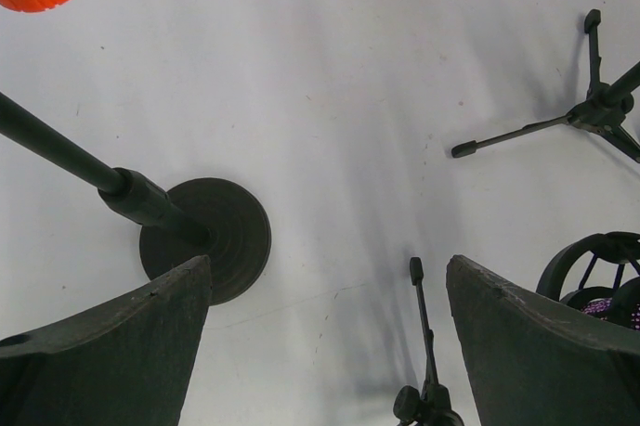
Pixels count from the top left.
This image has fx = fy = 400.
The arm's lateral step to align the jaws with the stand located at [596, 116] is 22.5 centimetres right.
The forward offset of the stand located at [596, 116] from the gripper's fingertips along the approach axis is 19.7 centimetres.
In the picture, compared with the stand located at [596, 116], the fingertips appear lower.
